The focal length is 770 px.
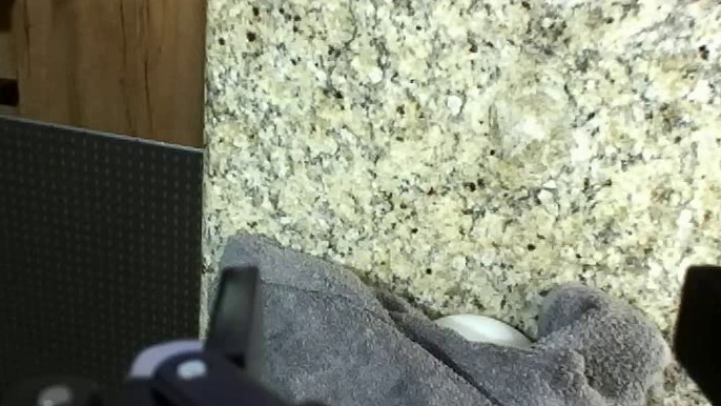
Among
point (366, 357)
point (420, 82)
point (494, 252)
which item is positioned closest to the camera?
point (366, 357)

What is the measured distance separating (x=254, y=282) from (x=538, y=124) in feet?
1.29

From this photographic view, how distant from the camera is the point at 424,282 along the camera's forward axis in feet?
1.87

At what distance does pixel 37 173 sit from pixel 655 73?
1.44 metres

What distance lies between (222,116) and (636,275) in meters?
0.31

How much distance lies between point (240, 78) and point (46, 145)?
1210 mm

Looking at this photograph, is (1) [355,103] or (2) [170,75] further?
(2) [170,75]

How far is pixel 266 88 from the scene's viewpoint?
1.772 feet

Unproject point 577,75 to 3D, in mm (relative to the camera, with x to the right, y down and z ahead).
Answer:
(136, -80, 494)

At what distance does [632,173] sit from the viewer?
509 millimetres

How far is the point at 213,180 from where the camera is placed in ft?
1.89

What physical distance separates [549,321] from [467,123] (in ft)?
0.47

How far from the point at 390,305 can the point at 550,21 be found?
226 mm

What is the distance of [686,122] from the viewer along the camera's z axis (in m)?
0.49

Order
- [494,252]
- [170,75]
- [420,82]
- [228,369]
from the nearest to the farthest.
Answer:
1. [228,369]
2. [420,82]
3. [494,252]
4. [170,75]

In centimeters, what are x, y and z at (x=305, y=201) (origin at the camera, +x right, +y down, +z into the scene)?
(-4.1, -0.1, 56.5)

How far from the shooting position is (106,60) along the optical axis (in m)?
1.51

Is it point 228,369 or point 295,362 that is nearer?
point 228,369

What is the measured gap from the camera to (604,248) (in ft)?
1.75

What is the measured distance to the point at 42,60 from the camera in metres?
1.54

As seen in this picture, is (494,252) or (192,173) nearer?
(494,252)

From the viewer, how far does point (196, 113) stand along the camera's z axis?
4.970ft

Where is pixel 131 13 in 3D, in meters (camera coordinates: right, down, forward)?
(-0.436, -0.361, 1.462)
